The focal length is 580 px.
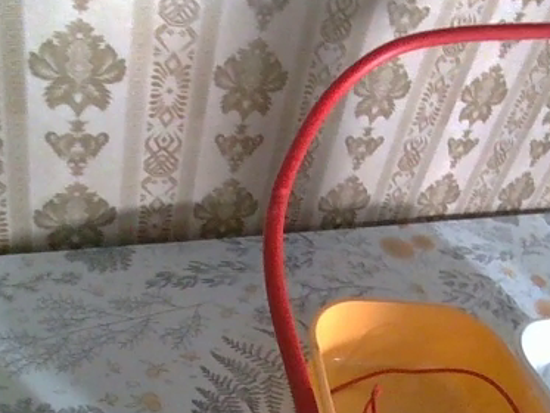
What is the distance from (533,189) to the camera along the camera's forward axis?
779mm

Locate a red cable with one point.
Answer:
(272, 241)

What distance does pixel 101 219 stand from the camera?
530 millimetres

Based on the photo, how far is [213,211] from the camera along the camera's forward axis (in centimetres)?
57.6

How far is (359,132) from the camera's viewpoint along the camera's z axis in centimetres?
59.3

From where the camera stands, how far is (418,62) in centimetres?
57.3

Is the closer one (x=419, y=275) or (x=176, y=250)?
(x=176, y=250)

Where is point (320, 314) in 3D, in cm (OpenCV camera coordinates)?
(3.4, 8.0, 41.6)

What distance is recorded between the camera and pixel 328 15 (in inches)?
19.88

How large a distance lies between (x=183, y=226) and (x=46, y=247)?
0.410 feet

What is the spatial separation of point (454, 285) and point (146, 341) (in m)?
0.329

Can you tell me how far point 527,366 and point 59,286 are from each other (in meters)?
0.375

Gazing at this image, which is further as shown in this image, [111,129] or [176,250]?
[176,250]

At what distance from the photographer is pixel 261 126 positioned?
54.2 cm

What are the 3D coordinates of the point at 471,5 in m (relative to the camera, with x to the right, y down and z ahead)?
(0.189, -0.194, 0.558)

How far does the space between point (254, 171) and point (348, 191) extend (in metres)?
0.123

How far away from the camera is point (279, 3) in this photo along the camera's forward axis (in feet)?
1.582

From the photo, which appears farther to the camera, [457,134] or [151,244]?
[457,134]
